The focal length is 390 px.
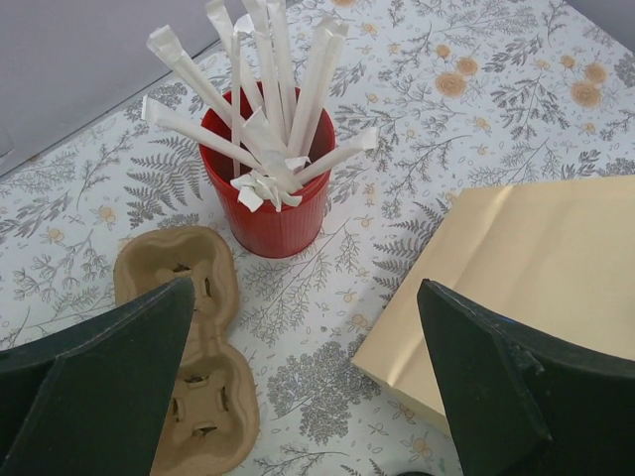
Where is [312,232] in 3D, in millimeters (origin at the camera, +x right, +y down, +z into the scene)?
(2, -9, 400)

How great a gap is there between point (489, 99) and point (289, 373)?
421 mm

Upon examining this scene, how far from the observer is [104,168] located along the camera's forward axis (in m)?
0.451

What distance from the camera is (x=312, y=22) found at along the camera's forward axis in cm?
53.1

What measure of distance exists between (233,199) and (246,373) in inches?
5.74

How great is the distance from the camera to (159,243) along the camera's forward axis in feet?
1.186

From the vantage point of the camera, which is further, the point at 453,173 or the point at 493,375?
the point at 453,173

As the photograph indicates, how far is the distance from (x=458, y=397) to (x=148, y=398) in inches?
3.49

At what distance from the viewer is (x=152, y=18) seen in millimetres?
446

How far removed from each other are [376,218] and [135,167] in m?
0.287

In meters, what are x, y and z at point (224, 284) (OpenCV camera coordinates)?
(-0.076, 0.038, 0.351)

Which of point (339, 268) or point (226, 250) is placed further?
point (339, 268)

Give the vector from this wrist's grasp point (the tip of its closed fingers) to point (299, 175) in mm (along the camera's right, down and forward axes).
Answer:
(-7, -68, 143)

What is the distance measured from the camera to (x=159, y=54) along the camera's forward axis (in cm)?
25.4

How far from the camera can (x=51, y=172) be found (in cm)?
44.7

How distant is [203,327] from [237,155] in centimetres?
15.2

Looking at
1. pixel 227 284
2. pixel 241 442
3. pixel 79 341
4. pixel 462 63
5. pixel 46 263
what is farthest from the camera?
pixel 462 63

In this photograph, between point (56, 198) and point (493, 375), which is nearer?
point (493, 375)

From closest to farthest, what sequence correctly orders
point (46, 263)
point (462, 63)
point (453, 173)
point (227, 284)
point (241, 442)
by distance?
point (241, 442) → point (227, 284) → point (46, 263) → point (453, 173) → point (462, 63)

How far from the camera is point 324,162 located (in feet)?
0.880

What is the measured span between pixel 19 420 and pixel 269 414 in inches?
13.54

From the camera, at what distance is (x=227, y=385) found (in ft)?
1.122

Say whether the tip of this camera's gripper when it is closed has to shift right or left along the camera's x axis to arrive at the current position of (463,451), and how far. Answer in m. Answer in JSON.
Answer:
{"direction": "right", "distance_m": 0.044}

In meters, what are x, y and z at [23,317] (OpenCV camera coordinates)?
(-0.294, 0.078, 0.395)

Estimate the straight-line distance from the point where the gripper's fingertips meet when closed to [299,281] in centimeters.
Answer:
27.0

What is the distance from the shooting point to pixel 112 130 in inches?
18.39

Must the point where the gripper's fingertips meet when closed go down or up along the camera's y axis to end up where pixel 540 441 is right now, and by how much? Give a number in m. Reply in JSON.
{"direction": "down", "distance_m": 0.020}
